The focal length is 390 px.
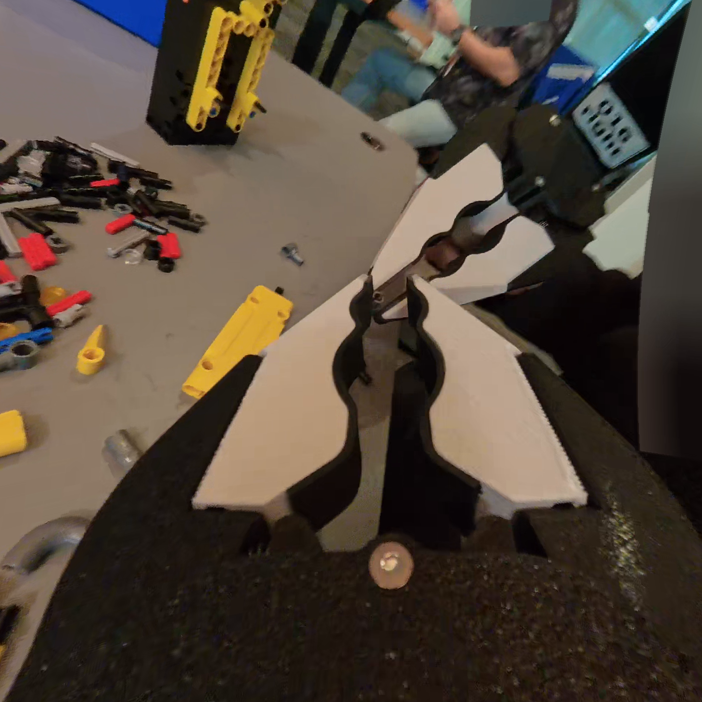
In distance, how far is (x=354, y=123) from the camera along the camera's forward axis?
454mm

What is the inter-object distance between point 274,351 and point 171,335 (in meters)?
0.11

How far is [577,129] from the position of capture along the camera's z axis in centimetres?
19.5

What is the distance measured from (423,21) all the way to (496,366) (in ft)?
6.59

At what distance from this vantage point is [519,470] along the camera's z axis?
0.222 feet

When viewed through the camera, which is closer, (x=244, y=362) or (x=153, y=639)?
(x=153, y=639)

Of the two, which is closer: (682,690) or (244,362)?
(682,690)

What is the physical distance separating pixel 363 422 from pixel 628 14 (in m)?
6.53

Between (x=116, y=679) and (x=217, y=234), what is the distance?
8.68 inches

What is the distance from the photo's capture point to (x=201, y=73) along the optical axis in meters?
0.23

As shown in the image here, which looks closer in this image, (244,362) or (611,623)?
(611,623)

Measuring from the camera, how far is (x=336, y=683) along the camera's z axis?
0.05 m

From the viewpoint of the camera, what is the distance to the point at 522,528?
6.2 centimetres

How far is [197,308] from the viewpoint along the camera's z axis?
0.20 m

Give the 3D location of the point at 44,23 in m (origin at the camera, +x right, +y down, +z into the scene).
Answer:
(-0.209, -0.227, 0.272)

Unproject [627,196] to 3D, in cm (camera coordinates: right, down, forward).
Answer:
(189.9, -107.1, 238.0)

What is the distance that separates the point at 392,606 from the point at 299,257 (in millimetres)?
224

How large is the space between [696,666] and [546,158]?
209 millimetres

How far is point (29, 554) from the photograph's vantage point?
0.12m

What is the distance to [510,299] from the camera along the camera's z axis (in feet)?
1.10

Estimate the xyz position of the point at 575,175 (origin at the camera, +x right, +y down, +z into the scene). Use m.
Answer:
(0.123, -0.097, 0.192)
